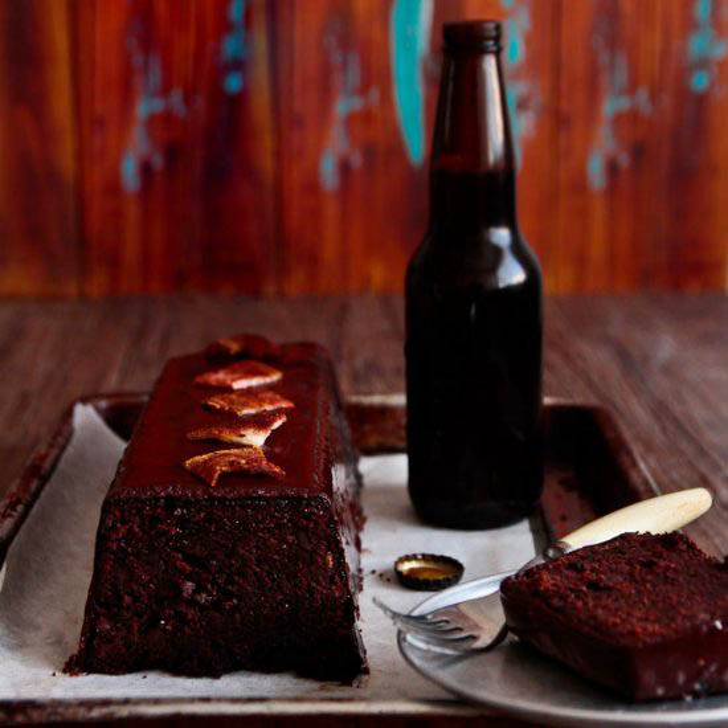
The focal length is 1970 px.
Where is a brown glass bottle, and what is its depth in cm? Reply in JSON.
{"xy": [473, 311], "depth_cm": 90.5}
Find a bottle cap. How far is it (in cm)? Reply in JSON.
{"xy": [428, 571], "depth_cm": 88.5}
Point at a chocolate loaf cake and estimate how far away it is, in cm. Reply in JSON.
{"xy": [232, 524], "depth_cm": 78.7}
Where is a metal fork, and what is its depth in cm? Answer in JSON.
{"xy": [487, 610], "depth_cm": 77.7}
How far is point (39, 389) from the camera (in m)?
1.22
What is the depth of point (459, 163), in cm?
89.1
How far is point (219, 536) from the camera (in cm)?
78.8
